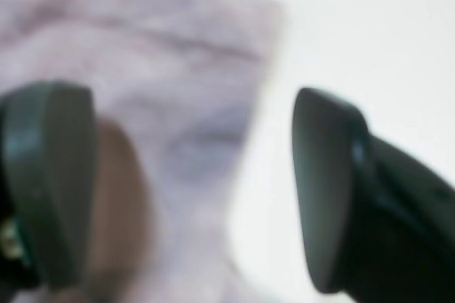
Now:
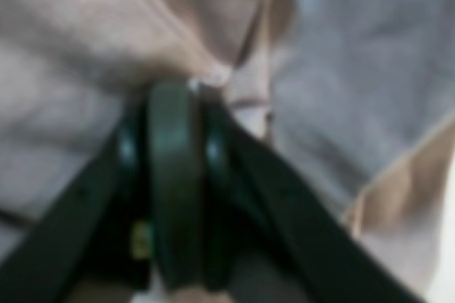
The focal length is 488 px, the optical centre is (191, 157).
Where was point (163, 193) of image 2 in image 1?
moved
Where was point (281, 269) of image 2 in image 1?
on the gripper
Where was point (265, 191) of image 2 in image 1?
on the gripper
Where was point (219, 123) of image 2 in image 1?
on the gripper
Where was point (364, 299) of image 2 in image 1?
on the gripper
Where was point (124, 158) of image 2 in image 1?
on the gripper
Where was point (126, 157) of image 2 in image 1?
on the gripper
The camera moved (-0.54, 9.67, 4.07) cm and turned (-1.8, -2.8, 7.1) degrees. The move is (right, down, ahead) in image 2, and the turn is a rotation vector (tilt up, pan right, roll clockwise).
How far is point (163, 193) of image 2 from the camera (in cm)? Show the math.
In image 1: it moved, so can't triangulate
Depth by eye ≈ 9.2 cm
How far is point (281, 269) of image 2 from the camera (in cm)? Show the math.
In image 1: it moves with the camera, so can't triangulate
Depth by eye ≈ 7.4 cm
